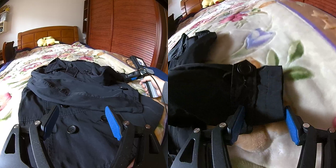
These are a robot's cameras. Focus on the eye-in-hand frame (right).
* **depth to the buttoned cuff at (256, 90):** 124 millimetres
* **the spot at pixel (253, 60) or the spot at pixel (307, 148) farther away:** the spot at pixel (253, 60)
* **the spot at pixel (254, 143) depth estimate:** 97 millimetres
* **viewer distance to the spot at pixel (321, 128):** 84 millimetres
